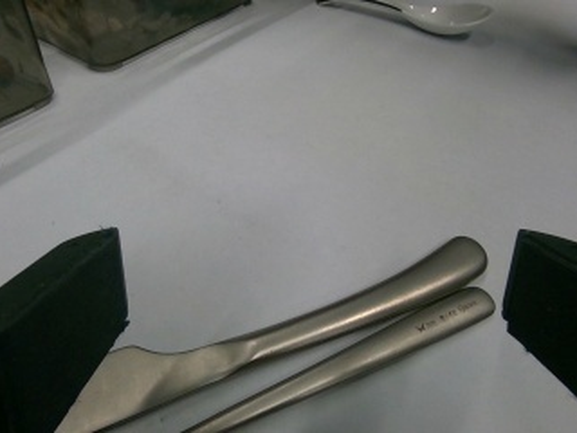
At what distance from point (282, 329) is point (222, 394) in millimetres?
28

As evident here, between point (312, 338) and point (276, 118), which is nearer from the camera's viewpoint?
point (312, 338)

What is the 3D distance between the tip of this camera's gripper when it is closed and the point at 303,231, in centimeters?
4.8

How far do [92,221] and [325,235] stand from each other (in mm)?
92

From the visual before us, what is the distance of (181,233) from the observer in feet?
0.499

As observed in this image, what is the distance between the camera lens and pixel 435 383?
0.129 m

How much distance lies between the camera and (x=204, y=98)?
211 mm

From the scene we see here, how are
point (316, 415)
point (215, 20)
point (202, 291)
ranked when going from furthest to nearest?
point (215, 20)
point (202, 291)
point (316, 415)

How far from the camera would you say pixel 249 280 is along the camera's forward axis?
0.144 metres

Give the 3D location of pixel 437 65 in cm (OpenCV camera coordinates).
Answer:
(10.5, -10.7, 27.8)

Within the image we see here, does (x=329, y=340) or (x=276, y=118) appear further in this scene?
(x=276, y=118)

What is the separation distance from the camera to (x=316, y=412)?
117 millimetres

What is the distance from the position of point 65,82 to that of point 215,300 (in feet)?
0.494

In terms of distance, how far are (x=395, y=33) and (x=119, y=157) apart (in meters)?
0.235

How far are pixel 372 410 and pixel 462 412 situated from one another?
3.0cm

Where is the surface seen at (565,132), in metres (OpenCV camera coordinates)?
(0.172, -0.052, 0.246)

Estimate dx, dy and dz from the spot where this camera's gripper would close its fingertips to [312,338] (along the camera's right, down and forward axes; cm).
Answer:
(0.1, 3.3, 1.8)

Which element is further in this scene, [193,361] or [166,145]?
[166,145]

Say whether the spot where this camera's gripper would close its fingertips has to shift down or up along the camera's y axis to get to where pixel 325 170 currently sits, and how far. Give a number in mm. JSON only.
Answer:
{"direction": "up", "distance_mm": 30}

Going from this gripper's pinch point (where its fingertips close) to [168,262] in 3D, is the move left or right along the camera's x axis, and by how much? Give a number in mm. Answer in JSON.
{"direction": "left", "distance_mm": 51}

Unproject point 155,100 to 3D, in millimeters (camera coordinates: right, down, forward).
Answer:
(-70, -61, 204)

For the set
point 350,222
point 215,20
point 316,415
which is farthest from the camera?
point 215,20

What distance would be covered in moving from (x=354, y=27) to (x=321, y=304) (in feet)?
0.782

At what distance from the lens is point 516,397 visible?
13.0cm

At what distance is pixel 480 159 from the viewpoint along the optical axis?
8.41 inches

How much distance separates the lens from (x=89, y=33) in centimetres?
19.6

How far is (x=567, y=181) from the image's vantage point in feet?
0.699
